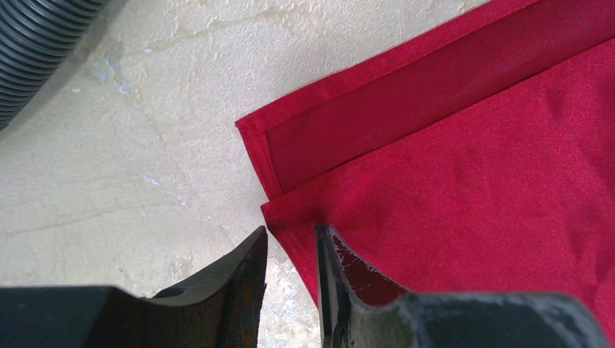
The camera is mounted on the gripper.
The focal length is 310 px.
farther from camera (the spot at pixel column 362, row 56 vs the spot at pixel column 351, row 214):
spot at pixel column 351, row 214
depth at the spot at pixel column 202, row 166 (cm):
15.1
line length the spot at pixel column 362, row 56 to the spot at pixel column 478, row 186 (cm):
7.8
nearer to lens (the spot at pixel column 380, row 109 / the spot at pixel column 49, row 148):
spot at pixel column 380, row 109
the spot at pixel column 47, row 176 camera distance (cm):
16.2
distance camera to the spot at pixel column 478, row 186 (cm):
14.1
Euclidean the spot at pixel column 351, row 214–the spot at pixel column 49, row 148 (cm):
15.5
